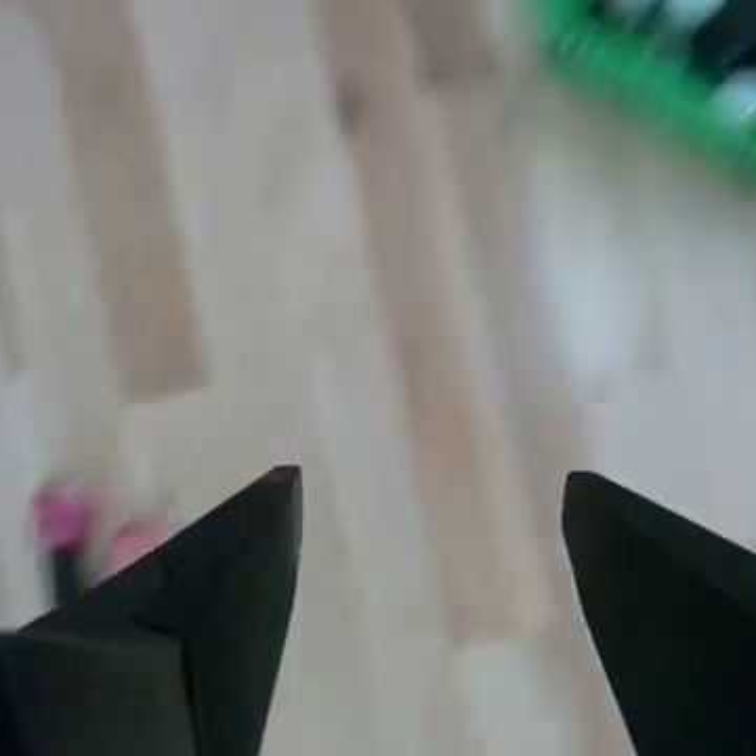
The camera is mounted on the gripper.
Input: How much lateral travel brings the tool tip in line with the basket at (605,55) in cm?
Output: right by 9.5 centimeters
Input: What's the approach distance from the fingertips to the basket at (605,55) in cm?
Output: about 23.7 centimeters
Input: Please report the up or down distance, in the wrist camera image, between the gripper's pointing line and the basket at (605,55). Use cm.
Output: up by 8.5 centimeters
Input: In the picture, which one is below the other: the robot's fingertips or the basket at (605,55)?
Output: the robot's fingertips
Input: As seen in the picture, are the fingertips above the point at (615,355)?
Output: no
